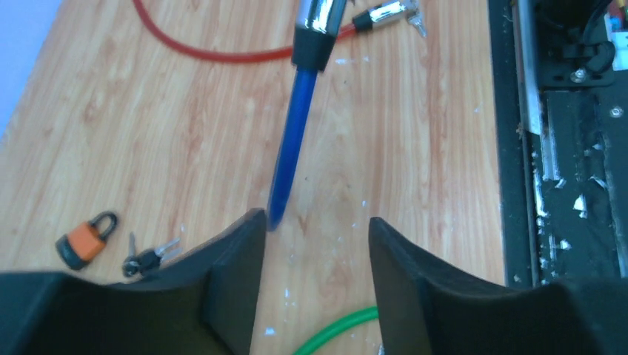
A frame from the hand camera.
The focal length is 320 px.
[request] How wide does the hand have to open to take the orange padlock? In millimeters, please. Reply in plain English.
[reply] 42 mm or so.
[request] For this image, determine the depth of the key at <129, 265>. In millimeters, please. Reply in plain English.
[reply] 367 mm.
[request] Can you estimate how far the key at <129, 265> is from the orange padlock at <81, 244>? In millimeters, please. Reply in plain English.
[reply] About 72 mm.
